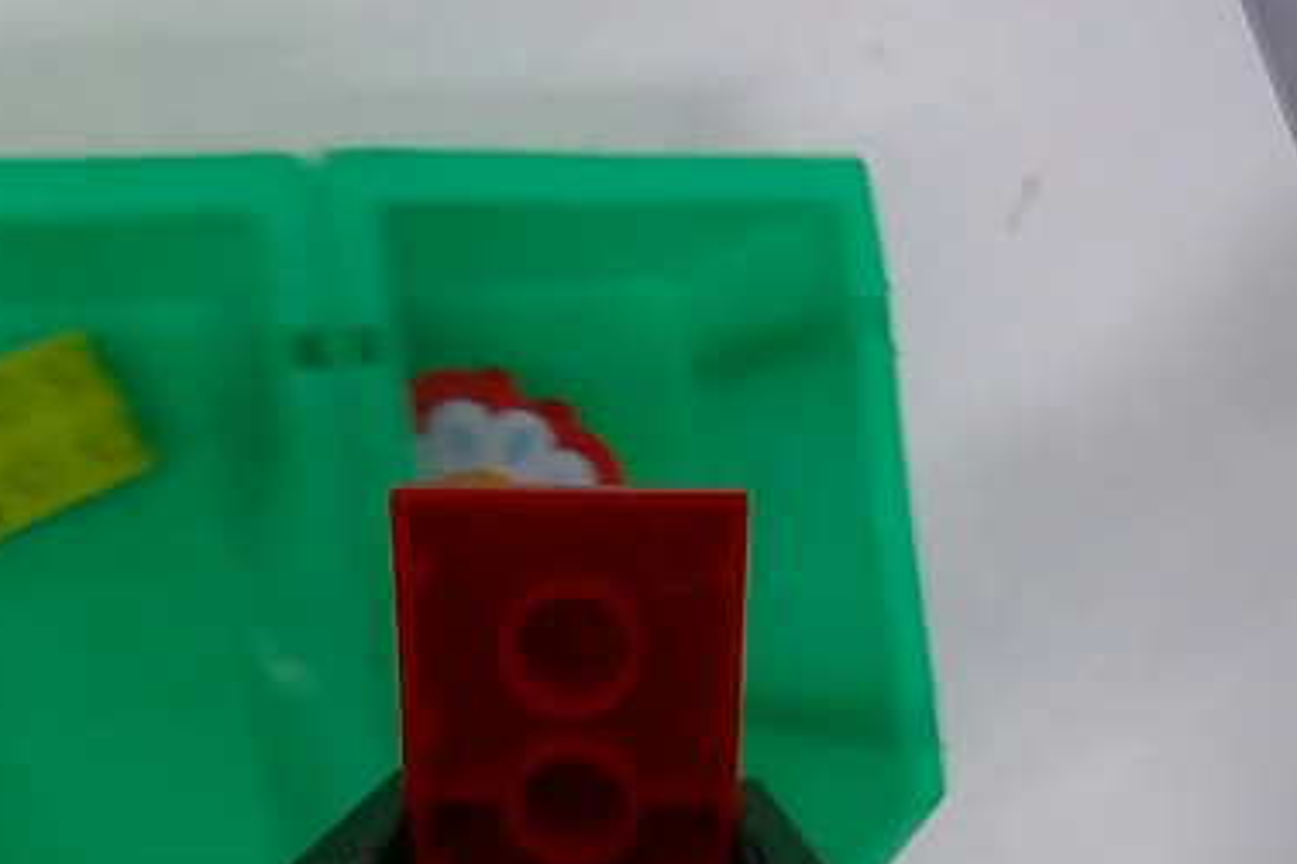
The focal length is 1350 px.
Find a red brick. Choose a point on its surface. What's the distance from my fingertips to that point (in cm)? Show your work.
Where the fingertips would meet: pixel (577, 795), depth ~ 14.9 cm
Red brick: pixel (569, 662), depth ~ 11.8 cm
Ahead = object depth - fingertip depth = 11.8 - 14.9 = -3.1 cm
Right of the fingertips ~ 0.1 cm
Down from the fingertips ~ -1.5 cm
Straight-line distance = sqrt(ahead**2 + right**2 + down**2) = sqrt((-3.1)**2 + 0.1**2 + (-1.5)**2) = 3.4 cm
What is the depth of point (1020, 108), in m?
0.385
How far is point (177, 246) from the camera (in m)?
0.233
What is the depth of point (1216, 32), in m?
0.416
